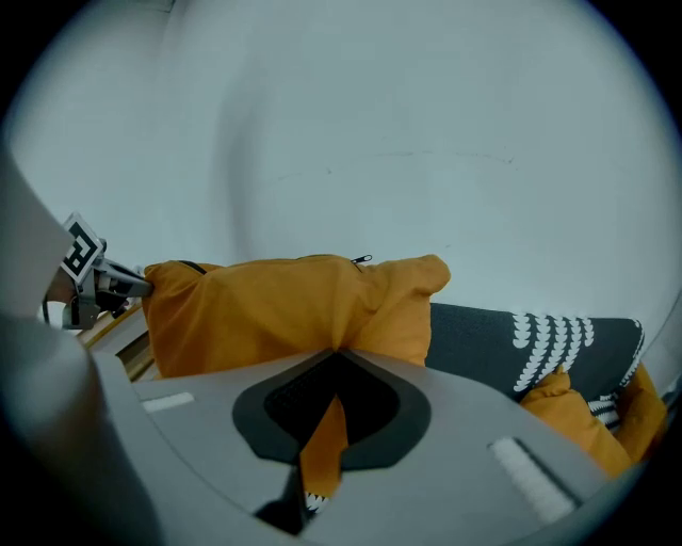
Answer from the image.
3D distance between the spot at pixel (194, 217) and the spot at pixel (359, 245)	80.6 cm
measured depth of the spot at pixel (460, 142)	18.0 cm
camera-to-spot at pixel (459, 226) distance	24.3 cm
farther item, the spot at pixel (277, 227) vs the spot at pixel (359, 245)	The spot at pixel (277, 227)
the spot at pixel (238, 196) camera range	41.9 cm
